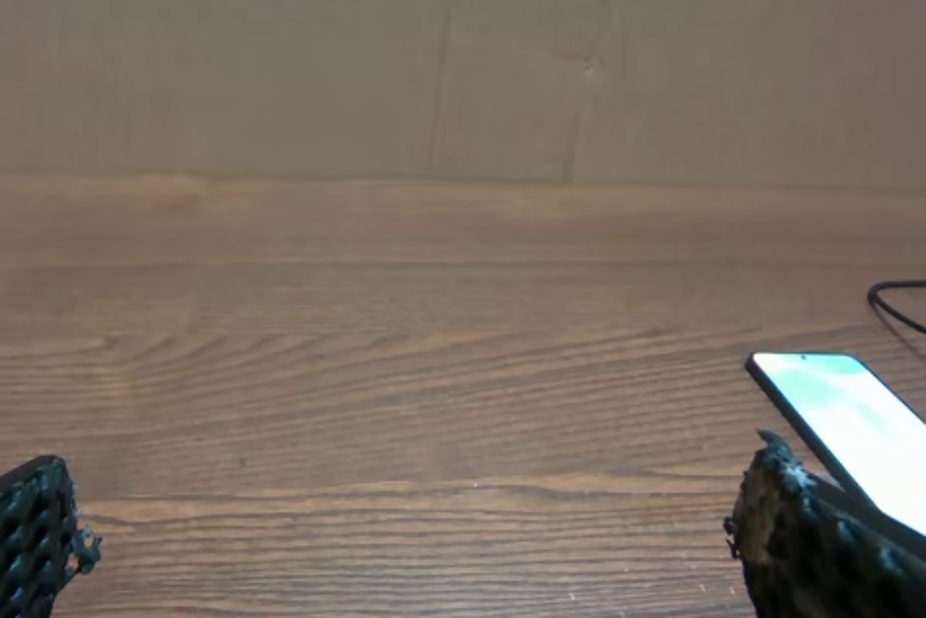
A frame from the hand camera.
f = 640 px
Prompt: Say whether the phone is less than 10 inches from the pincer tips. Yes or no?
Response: no

